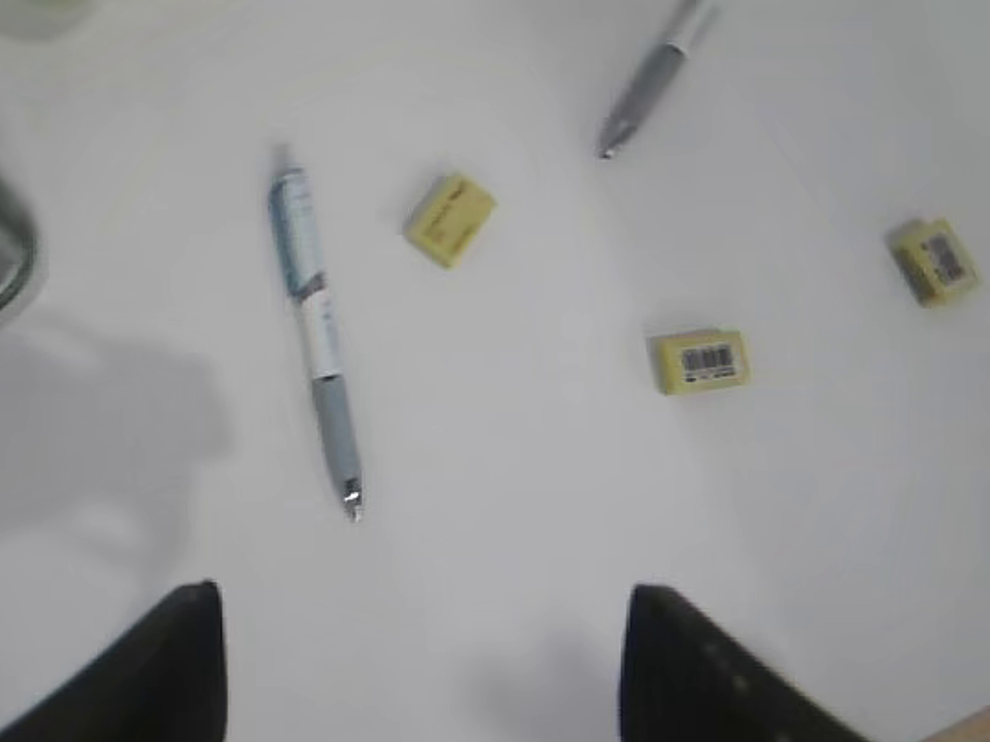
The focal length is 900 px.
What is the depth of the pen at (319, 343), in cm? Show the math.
Actual size ≈ 14.3 cm
Edge pixels: (281, 158), (356, 521)
Apparent size = √((356 − 281)² + (521 − 158)²) = 371 px
Distance = focal length × actual size ÷ apparent size = 900 × 14.3 ÷ 371 = 34.7 cm
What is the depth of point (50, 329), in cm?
33.2
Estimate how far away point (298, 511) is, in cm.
33.5
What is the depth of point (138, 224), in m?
0.34
